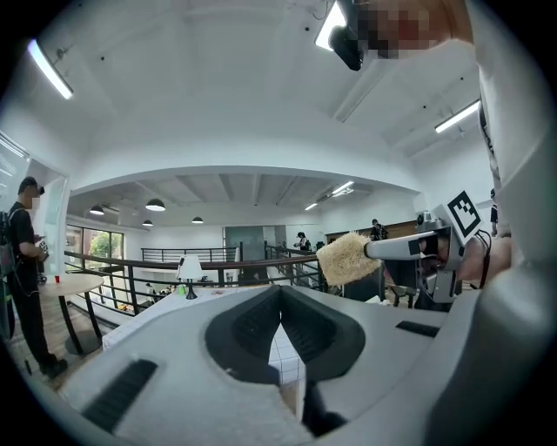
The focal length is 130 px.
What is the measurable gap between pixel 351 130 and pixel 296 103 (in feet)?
3.943

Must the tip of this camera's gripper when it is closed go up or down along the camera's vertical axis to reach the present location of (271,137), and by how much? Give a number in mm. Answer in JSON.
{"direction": "up", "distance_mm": 1264}

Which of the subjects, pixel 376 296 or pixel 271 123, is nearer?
pixel 376 296

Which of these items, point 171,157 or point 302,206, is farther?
point 302,206

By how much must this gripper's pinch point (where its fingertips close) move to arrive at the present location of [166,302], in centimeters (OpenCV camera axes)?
(-87.6, 58.6, 62.4)

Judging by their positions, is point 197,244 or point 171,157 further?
point 197,244

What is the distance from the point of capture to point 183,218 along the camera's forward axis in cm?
567.4

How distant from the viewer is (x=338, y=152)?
1.945 meters

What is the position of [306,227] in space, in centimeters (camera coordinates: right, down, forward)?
(147.7, 38.2, 676.2)

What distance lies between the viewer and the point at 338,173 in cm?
184.4

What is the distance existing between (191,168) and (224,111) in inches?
43.12

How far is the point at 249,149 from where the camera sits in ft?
5.270

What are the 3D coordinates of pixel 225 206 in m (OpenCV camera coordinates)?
(-2.663, -0.689, 6.349)

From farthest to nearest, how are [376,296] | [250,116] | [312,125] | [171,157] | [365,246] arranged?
[312,125], [250,116], [171,157], [376,296], [365,246]

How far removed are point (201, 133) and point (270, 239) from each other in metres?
5.462

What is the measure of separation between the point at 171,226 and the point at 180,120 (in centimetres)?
586.1

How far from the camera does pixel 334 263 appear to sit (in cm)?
19.3

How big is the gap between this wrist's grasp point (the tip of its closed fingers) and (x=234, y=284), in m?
1.530

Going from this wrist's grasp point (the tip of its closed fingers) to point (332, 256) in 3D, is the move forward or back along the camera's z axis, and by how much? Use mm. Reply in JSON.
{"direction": "forward", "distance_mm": 85}

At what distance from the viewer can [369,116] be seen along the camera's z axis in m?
1.953

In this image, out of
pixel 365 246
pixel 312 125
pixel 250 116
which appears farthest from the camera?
pixel 312 125

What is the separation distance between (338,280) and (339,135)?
8.831 ft

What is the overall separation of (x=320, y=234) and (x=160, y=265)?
263.29 inches

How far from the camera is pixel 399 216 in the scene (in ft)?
10.698

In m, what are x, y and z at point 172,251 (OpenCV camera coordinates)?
(-5.177, 1.512, 5.326)

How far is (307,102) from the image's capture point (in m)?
1.902

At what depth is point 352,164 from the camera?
1972 mm
